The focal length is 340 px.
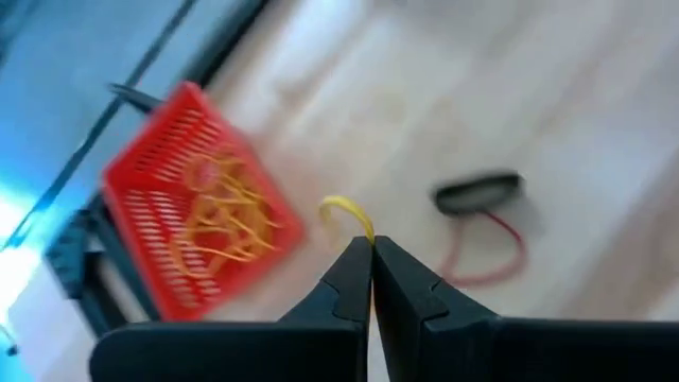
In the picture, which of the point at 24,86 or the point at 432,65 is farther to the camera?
the point at 24,86

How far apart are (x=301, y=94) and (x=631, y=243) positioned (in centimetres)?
25.2

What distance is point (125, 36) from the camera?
4.951 ft

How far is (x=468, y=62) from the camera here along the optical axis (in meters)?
0.250

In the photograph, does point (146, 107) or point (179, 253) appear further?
point (146, 107)

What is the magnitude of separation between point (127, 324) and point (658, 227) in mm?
405

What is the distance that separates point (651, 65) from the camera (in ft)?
0.693

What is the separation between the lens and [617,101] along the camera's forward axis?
0.702 feet

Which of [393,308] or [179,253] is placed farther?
[179,253]

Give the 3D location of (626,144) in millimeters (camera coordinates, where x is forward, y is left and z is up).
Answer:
(209, -175, 30)

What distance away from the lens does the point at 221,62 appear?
1.043ft

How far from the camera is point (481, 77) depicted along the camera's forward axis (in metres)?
0.245

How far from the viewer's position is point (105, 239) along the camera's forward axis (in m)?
0.314

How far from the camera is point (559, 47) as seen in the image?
23.1 cm

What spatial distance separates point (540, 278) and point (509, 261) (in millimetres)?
20

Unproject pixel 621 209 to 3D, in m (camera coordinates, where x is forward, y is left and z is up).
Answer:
(0.205, -0.168, -0.009)

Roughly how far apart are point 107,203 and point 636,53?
0.435 m
